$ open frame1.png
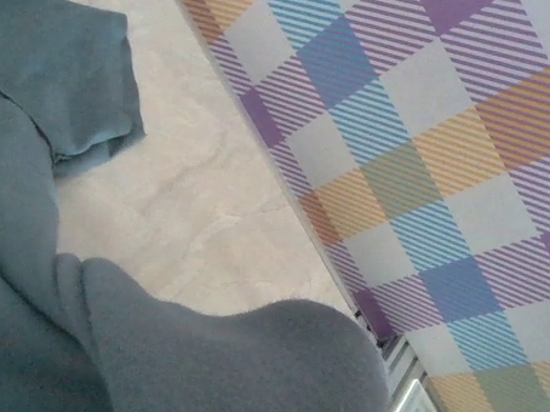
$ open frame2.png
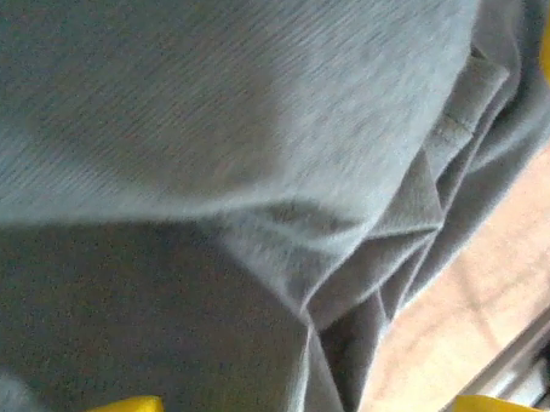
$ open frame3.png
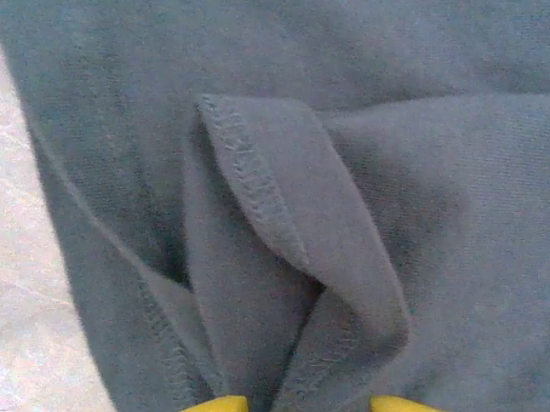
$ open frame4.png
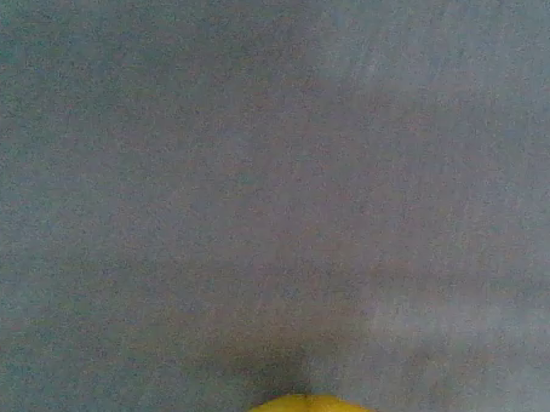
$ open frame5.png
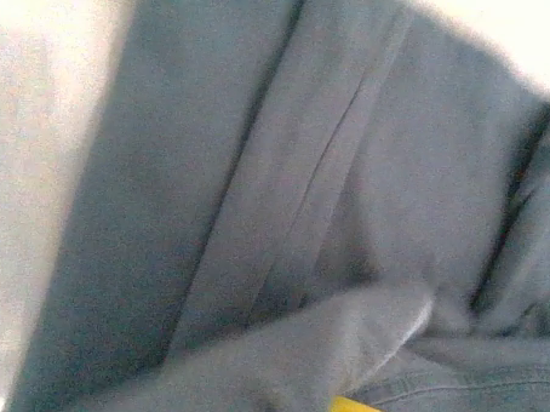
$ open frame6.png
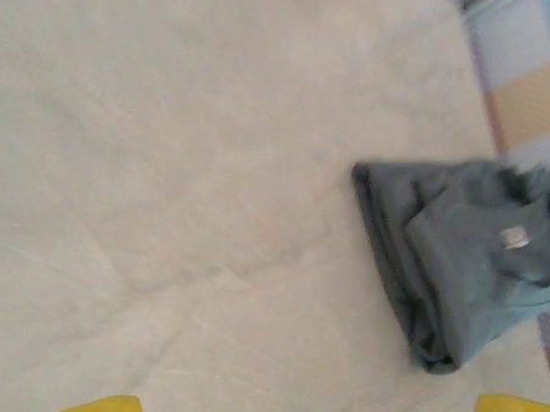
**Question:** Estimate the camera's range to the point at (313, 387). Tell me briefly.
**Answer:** The point at (313, 387) is at a depth of 284 millimetres.

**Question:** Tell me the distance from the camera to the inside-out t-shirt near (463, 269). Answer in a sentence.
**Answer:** From where the picture was taken, the inside-out t-shirt near (463, 269) is about 330 millimetres away.

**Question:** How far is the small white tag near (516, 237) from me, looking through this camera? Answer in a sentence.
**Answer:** The z-distance from the camera to the small white tag near (516, 237) is 391 millimetres.

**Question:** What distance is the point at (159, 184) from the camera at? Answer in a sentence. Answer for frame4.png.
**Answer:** The distance between the camera and the point at (159, 184) comes out to 79 millimetres.

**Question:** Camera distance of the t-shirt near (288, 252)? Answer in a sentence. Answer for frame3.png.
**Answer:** Seen from the camera, the t-shirt near (288, 252) lies at a depth of 97 millimetres.

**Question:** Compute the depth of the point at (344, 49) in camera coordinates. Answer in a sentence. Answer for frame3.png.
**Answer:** Seen from the camera, the point at (344, 49) lies at a depth of 119 millimetres.

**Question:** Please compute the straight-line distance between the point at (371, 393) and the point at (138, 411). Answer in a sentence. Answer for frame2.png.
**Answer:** The distance separating the point at (371, 393) and the point at (138, 411) is roughly 148 millimetres.

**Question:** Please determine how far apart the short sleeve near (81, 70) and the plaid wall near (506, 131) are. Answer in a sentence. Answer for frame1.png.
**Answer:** The 3D distance between the short sleeve near (81, 70) and the plaid wall near (506, 131) comes to 456 millimetres.

